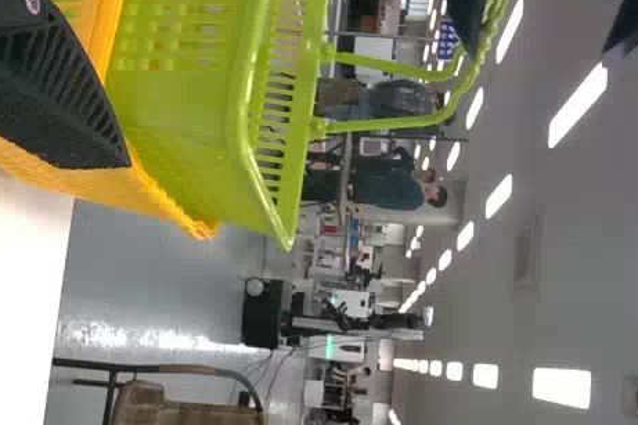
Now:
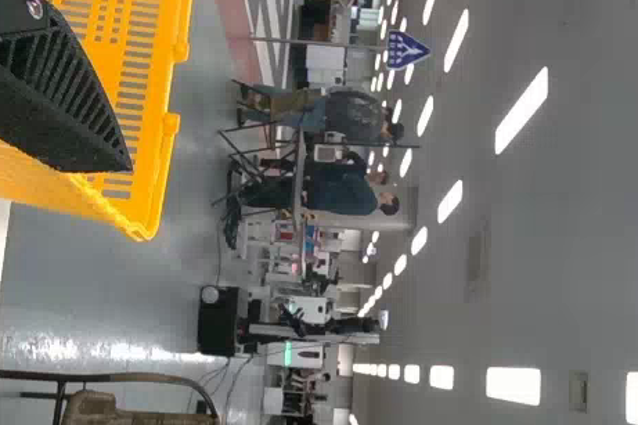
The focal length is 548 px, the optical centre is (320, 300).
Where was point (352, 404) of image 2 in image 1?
[391, 399]
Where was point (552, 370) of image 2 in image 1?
[603, 373]
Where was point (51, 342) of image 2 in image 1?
[103, 331]
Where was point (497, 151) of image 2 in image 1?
[550, 145]
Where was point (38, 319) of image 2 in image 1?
[92, 308]
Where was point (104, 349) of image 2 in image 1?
[152, 339]
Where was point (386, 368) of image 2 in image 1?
[428, 365]
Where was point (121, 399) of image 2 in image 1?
[169, 389]
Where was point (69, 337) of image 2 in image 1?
[120, 326]
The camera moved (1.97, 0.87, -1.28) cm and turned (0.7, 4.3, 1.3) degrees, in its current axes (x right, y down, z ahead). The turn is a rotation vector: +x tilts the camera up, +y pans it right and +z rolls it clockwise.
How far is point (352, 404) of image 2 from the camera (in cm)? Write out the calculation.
In image 1: (391, 399)
Lens distortion: small
Corrected for the turn = (391, 399) rotated by (-0.7, -4.3, -1.3) degrees = (352, 404)
Parallax in x = 352 - 352 = 0 px, too small to triangulate
Depth ≈ 905.6 cm
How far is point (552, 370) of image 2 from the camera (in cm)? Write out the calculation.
In image 1: (603, 373)
Lens distortion: small
Corrected for the turn = (603, 373) rotated by (-0.7, -4.3, -1.3) degrees = (555, 371)
Parallax in x = 555 - 552 = 3 px, too small to triangulate
Depth ≈ 387.2 cm
